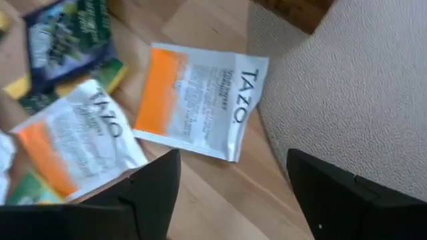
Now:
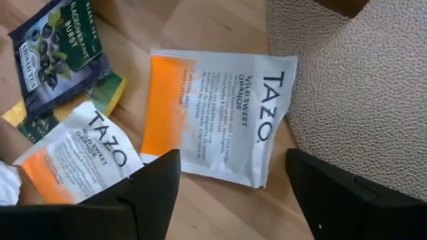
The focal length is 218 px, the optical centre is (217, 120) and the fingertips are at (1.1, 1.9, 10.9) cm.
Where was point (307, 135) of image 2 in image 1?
[273, 121]
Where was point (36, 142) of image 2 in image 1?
[35, 113]
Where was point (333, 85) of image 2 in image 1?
[294, 84]
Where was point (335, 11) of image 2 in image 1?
[299, 28]
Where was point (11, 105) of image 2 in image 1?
[13, 78]
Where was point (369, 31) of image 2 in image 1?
[322, 45]
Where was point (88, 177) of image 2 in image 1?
[83, 146]
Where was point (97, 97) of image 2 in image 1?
[99, 77]
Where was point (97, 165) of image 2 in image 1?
[93, 136]
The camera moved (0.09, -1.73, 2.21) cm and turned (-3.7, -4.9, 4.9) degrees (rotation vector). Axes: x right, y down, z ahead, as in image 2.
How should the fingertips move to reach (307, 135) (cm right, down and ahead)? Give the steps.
In image 1: (273, 121)
Lens distortion: small
With the camera's turn undone = (273, 121) rotated by (3.7, 4.9, -4.9) degrees = (293, 101)
Disparity in y = 101 - 135 = -34 px
Pixels from centre = 101 - 120 = -19 px
Depth = (focal length * move down - pixels from centre * move ahead) / disparity = (218 * (-1.73) - (-19) * 2.21) / (-34) = (-377.14 - (-41.99)) / (-34) = -335.15 / (-34) = 9.9 cm
Right of the camera = (x - centre x) * depth / focal length = (307 - 217) * 9.9 / 218 = 4.1 cm
Down from the camera = (y - centre y) * depth / focal length = (135 - 120) * 9.9 / 218 = 0.7 cm
Offset = (right, down, depth) - fingertips = (4.1, 0.7, 9.9) - (1.1, 1.9, 10.9) = (3.0, -1.2, -1.0) cm
Would closing now pinch that exact spot? maybe
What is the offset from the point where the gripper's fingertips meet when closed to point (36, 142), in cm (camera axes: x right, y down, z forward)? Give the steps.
In image 1: (35, 113)
Lens distortion: small
With the camera's turn undone = (35, 113) rotated by (3.7, 4.9, -4.9) degrees = (64, 114)
Disparity in x = 64 - 36 = 28 px
Pixels from centre = 64 - 217 = -153 px
Depth = (focal length * move right - pixels from centre * move ahead) / disparity = (218 * 0.09 - (-153) * 2.21) / 28 = (19.62 - (-338.13)) / 28 = 357.75 / 28 = 12.8 cm
Right of the camera: about -10.8 cm
Down from the camera: about 1.3 cm
Offset = (right, down, depth) - fingertips = (-10.8, 1.3, 12.8) - (1.1, 1.9, 10.9) = (-11.9, -0.6, 1.9) cm
Would closing now pinch that exact spot? no
